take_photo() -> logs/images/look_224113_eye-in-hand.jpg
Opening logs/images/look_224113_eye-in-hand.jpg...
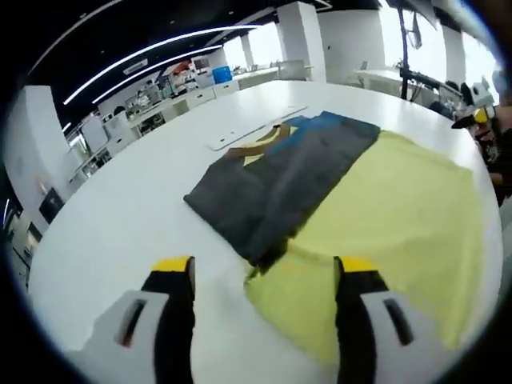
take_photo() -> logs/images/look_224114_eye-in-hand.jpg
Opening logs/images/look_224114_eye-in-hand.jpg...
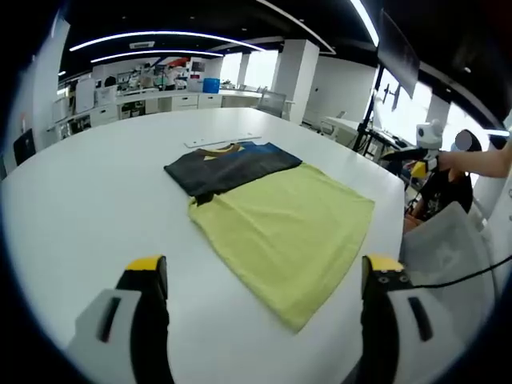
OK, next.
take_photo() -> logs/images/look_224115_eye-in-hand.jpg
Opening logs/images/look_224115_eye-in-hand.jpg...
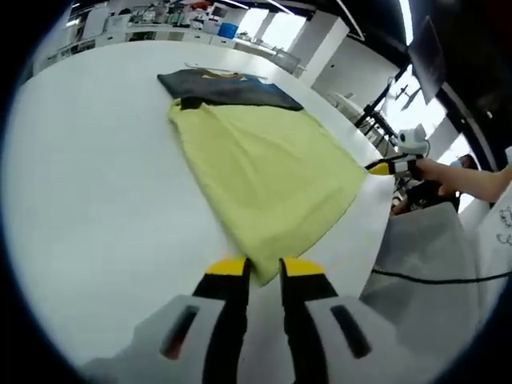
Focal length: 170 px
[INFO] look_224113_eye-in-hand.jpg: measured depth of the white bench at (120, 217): 9.0 inches
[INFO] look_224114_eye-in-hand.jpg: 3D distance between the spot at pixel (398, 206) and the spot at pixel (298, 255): 16.8 inches
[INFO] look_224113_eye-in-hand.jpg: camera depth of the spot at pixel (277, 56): 164.6 inches
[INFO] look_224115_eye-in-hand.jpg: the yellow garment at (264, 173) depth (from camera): 7.7 inches
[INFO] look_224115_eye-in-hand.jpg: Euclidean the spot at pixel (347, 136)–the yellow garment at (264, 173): 17.8 inches
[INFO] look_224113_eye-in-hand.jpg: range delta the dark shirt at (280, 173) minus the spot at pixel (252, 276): 3.7 inches
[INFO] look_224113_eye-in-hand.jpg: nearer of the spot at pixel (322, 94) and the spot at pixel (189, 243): The spot at pixel (189, 243)
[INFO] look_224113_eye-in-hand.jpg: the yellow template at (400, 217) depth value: 5.3 inches
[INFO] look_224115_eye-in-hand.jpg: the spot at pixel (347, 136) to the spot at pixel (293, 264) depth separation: 16.2 inches
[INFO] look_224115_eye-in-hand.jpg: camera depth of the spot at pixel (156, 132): 6.4 inches
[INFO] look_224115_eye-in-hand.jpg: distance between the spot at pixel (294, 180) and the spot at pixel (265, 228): 3.4 inches
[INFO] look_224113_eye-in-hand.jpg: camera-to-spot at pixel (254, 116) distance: 17.1 inches
